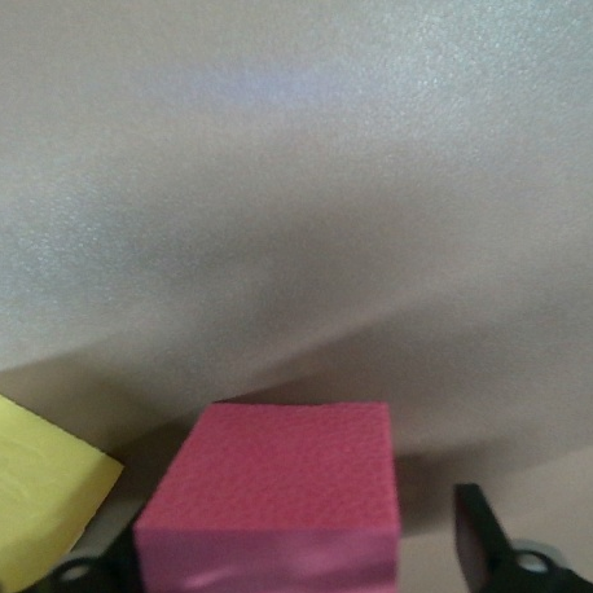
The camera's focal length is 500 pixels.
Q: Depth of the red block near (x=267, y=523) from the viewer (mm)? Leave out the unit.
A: 113
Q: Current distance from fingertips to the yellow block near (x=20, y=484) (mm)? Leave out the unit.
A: 91
